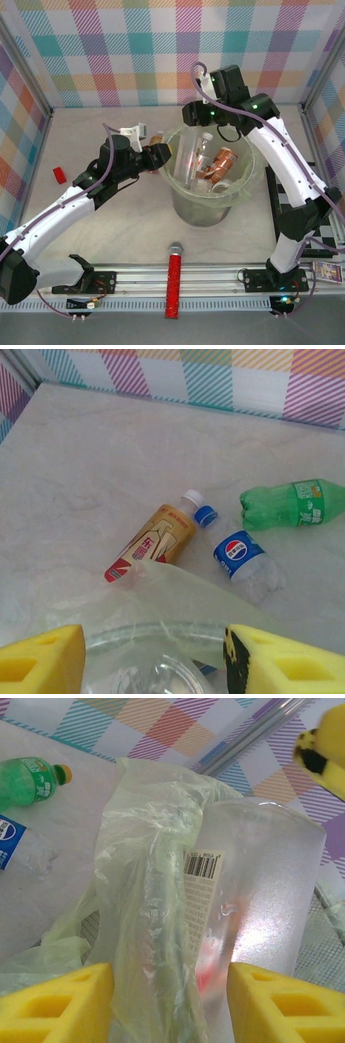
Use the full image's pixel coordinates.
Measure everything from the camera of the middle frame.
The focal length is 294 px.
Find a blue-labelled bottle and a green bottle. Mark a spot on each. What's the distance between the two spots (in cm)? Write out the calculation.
Blue-labelled bottle: at (242, 559), depth ~ 36.6 cm
Green bottle: at (298, 504), depth ~ 37.2 cm
Difference across the image ~ 10.1 cm
Depth difference = 37.2 - 36.6 = 0.6 cm
Total distance = sqrt(difference across the image**2 + depth difference**2) = sqrt(10.1**2 + 0.6**2) = 10.1 cm
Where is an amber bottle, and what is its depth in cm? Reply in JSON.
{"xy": [152, 543], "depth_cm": 40.2}
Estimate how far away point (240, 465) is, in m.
0.480
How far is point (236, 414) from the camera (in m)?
0.524
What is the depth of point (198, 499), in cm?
43.4
